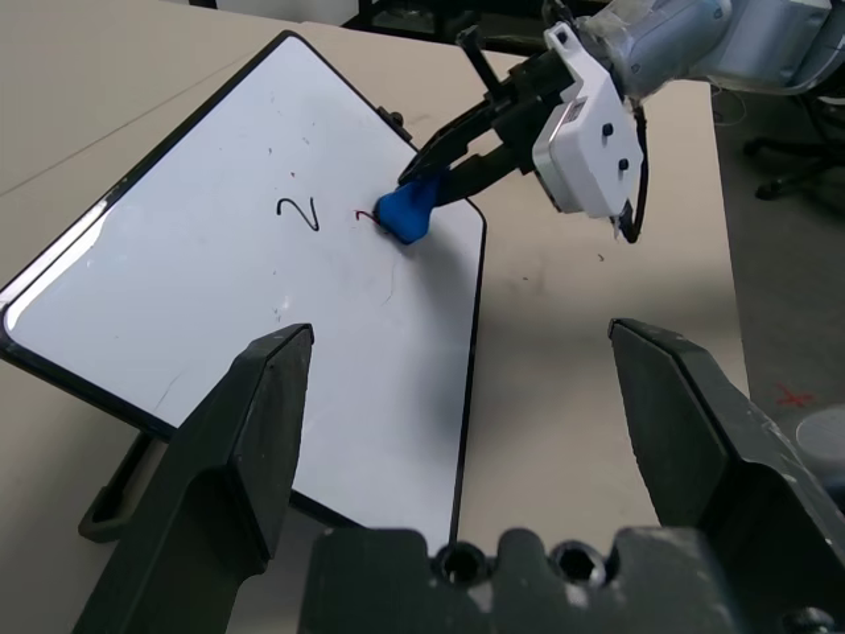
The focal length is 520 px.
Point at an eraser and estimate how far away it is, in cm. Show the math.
Pixel: (408, 210)
Edge pixels: (385, 194), (431, 209)
Size in pixels = sqrt((431 - 385)^2 + (209 - 194)^2) = 48 px
Actual size: about 3.0 cm
Distance from the camera = focal length * actual size / size in pixels = 520 * 3.0 / 48 = 32.5 cm
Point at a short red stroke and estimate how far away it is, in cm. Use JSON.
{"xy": [370, 215], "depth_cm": 30.9}
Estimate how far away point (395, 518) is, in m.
0.221
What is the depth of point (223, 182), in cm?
23.4
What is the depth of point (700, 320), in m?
0.357
